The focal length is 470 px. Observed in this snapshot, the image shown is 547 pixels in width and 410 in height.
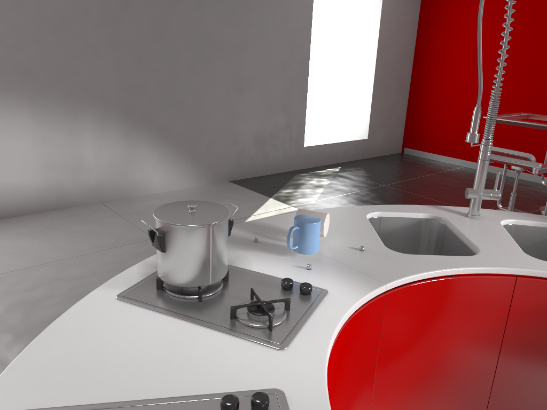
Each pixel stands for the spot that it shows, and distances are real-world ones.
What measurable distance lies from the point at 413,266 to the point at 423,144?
6.29 meters

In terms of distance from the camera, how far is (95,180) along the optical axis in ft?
14.7

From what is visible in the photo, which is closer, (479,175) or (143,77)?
(479,175)

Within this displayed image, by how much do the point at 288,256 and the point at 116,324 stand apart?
22.2 inches

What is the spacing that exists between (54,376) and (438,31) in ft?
23.4

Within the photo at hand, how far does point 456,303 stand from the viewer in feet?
4.76

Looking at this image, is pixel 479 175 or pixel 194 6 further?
pixel 194 6

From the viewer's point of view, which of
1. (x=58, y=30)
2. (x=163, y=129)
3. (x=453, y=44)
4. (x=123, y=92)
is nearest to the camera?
(x=58, y=30)

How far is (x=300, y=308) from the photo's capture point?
114 cm

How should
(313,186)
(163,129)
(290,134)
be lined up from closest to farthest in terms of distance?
1. (163,129)
2. (313,186)
3. (290,134)

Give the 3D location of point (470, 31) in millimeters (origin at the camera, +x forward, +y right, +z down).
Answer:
(6470, 2689, -2375)

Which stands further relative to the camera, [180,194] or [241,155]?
[241,155]

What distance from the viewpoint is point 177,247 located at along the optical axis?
111 cm

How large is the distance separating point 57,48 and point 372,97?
4.30 meters

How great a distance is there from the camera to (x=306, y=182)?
5.62 m

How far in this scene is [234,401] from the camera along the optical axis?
80 centimetres

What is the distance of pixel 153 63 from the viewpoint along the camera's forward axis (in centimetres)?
455

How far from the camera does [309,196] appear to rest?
201 inches

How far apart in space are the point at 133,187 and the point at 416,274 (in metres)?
3.88

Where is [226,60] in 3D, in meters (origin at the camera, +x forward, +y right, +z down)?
(5.07, -0.51, -1.55)

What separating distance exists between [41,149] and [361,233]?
3427 mm

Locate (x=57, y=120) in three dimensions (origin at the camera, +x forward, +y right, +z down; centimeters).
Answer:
(413, -188, -74)

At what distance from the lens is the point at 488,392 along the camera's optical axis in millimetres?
1566
